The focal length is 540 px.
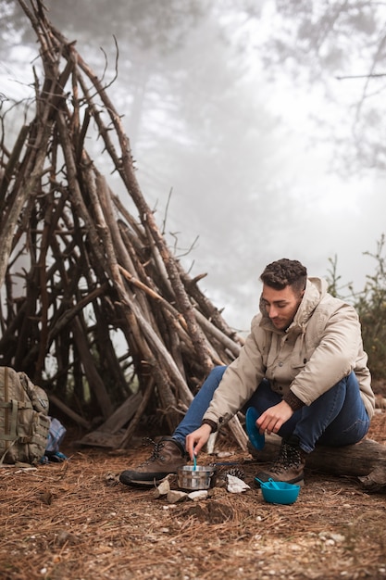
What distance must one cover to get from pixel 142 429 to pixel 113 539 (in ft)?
8.12

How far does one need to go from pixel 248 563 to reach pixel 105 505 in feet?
2.82

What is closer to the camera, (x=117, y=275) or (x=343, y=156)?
(x=117, y=275)

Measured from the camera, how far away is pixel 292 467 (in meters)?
2.50

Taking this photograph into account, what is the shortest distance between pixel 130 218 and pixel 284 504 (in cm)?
294

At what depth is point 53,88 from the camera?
4387 millimetres

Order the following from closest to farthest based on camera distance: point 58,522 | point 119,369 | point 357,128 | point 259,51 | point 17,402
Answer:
point 58,522 → point 17,402 → point 119,369 → point 357,128 → point 259,51

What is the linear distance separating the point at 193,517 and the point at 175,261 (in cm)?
248

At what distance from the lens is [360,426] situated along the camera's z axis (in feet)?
8.48

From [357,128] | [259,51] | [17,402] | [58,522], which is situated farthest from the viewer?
[259,51]

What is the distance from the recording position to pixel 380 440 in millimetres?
3506

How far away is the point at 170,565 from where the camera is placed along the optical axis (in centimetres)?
168

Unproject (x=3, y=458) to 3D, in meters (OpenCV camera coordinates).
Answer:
(-1.09, 0.96, 3.08)

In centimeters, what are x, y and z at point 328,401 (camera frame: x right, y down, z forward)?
(60, 50, 239)

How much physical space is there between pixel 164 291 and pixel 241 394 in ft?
6.11

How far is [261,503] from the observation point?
7.52 feet

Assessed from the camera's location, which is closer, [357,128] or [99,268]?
[99,268]

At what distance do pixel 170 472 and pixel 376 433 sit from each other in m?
1.77

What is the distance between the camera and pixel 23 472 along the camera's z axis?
299 centimetres

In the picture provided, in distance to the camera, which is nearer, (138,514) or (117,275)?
(138,514)

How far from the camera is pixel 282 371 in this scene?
261cm

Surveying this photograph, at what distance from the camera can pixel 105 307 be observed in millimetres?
4828

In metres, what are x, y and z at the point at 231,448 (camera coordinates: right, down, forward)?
(0.26, 1.05, 3.55)
